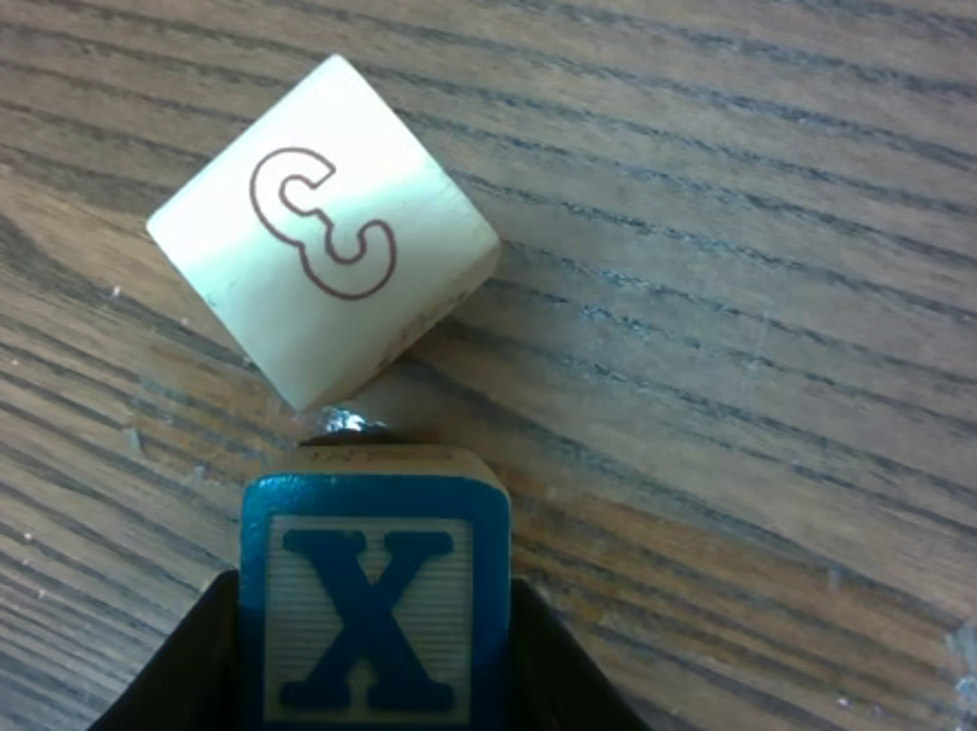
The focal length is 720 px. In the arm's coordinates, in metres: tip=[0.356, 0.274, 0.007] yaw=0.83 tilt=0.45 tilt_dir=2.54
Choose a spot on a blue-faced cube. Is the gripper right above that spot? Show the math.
Blue-faced cube: pixel (374, 531)
Spot straight below the gripper: (394, 615)
Offset right in the picture: about -0.001 m
Offset up in the picture: about 0.016 m
Picture right, in the arm's axes = (cos(yaw), sin(yaw)) = (cos(0.83), sin(0.83)) = (0.675, 0.738)
Picture up, in the arm's axes = (-sin(yaw), cos(yaw)) = (-0.738, 0.675)
Move = offset right * picture right + offset up * picture up = -0.001 * (0.675, 0.738) + 0.016 * (-0.738, 0.675) = (-0.012, 0.010) m
Goal = tip + move = (0.356, 0.274) + (-0.012, 0.010) = (0.344, 0.284) m
Distance to move = sqrt((-0.012)^2 + 0.010^2) = 0.016 m
Lined up (within 0.02 m)? 0.016 < 0.02, so yes
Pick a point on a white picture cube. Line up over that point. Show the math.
White picture cube: pixel (330, 244)
Spot straight below the gripper: (394, 615)
Offset right in the picture: about -0.006 m
Offset up in the picture: about 0.047 m
Picture right, in the arm's axes = (cos(yaw), sin(yaw)) = (cos(0.83), sin(0.83)) = (0.675, 0.738)
Picture up, in the arm's axes = (-sin(yaw), cos(yaw)) = (-0.738, 0.675)
Move = offset right * picture right + offset up * picture up = -0.006 * (0.675, 0.738) + 0.047 * (-0.738, 0.675) = (-0.039, 0.027) m
Goal = tip + move = (0.356, 0.274) + (-0.039, 0.027) = (0.317, 0.301) m
Distance to move = sqrt((-0.039)^2 + 0.027^2) = 0.047 m
Lined up to begin with (within 0.02 m)? 0.047 >= 0.02, so no
